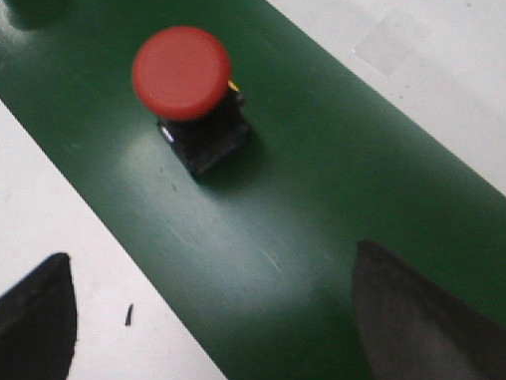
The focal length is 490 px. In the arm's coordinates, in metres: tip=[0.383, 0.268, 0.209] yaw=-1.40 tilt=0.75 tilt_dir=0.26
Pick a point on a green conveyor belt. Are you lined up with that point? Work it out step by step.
Green conveyor belt: pixel (246, 247)
Going straight down, the gripper lands at: (243, 317)
Error right in the image ≈ 0.003 m
Error up in the image ≈ 0.031 m
Image right, in the arm's axes = (cos(yaw), sin(yaw)) = (cos(-1.40), sin(-1.40)) = (0.170, -0.985)
Image up, in the arm's axes = (-sin(yaw), cos(yaw)) = (0.985, 0.170)
Move = error right × image right + error up × image up = 0.003 × (0.170, -0.985) + 0.031 × (0.985, 0.170) = (0.031, 0.002) m
Goal = tip + move = (0.383, 0.268) + (0.031, 0.002) = (0.414, 0.270) m
Distance to move = √(0.031² + 0.002²) = 0.031 m
Lined up (within 0.02 m)? 0.031 ≥ 0.02, so no
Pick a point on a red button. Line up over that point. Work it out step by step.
Red button: pixel (182, 65)
Going straight down, the gripper lands at: (243, 317)
Error right in the image ≈ -0.015 m
Error up in the image ≈ 0.081 m
Image right, in the arm's axes = (cos(yaw), sin(yaw)) = (cos(-1.40), sin(-1.40)) = (0.170, -0.985)
Image up, in the arm's axes = (-sin(yaw), cos(yaw)) = (0.985, 0.170)
Move = error right × image right + error up × image up = -0.015 × (0.170, -0.985) + 0.081 × (0.985, 0.170) = (0.077, 0.029) m
Goal = tip + move = (0.383, 0.268) + (0.077, 0.029) = (0.460, 0.297) m
Distance to move = √(0.077² + 0.029²) = 0.082 m
Lined up already (within 0.02 m)? 0.082 ≥ 0.02, so no
